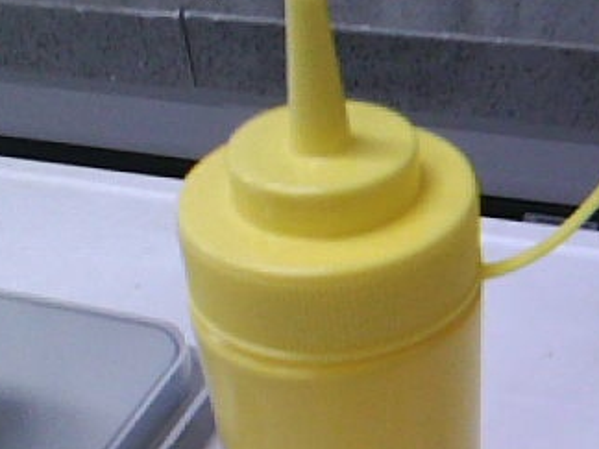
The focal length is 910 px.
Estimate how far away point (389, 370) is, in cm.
17.9
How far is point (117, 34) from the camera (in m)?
0.465
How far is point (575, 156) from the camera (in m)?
0.455
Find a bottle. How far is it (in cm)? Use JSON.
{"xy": [331, 230], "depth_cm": 16.8}
